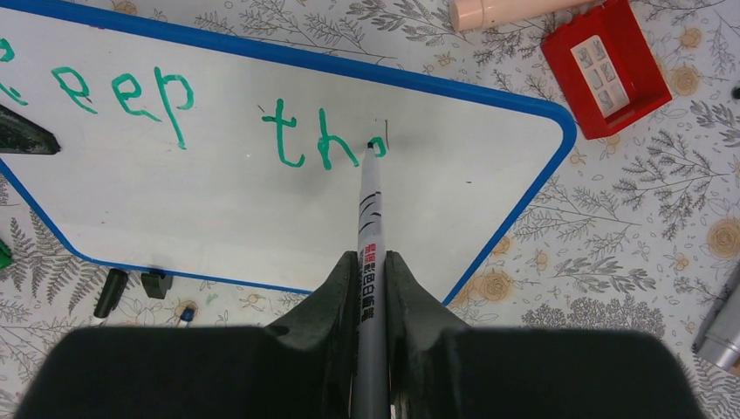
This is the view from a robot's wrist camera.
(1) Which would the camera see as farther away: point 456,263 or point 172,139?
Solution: Farther: point 456,263
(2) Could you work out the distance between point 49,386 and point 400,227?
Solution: Around 21.5 cm, point to point.
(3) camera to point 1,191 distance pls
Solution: Maybe 30.7 cm.
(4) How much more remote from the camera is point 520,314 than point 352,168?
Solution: My estimate is 15.9 cm.
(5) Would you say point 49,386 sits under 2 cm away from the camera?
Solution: No.
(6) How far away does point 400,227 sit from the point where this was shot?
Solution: 24.1 cm, roughly.
